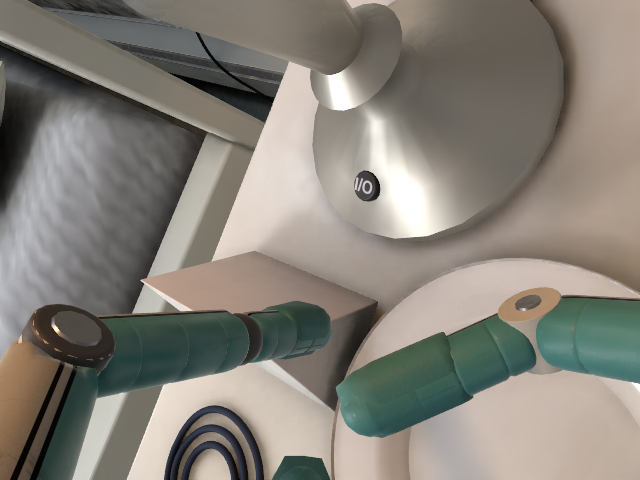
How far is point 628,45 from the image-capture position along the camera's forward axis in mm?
212

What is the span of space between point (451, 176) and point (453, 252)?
0.033m

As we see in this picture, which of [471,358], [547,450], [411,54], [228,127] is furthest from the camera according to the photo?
[228,127]

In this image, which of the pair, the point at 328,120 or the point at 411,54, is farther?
the point at 328,120

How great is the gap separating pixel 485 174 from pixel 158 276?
0.519 feet

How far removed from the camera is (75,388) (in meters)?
0.082

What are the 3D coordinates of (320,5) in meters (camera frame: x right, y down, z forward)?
(0.000, -0.074, 0.178)

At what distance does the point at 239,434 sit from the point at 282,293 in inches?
3.47

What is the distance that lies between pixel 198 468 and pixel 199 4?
248mm

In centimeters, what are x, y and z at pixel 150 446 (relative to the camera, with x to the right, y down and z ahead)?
(-10.2, 12.4, 34.0)

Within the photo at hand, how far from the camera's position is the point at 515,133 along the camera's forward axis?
0.219m

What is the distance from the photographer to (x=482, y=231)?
0.234 metres

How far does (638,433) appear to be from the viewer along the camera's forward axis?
0.592 feet

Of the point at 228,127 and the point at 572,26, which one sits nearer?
the point at 572,26

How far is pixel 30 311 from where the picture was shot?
733 millimetres

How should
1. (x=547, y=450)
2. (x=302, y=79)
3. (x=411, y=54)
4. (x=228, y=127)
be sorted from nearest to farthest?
(x=547, y=450) < (x=411, y=54) < (x=302, y=79) < (x=228, y=127)

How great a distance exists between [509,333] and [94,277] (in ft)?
2.369

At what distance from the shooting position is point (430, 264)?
24.6cm

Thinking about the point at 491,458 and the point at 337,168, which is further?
the point at 337,168

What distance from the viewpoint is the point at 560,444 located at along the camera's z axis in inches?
7.64

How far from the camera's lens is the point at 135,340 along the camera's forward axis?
0.102m

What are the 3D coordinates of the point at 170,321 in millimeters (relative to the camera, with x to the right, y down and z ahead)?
(-30, 16, 114)
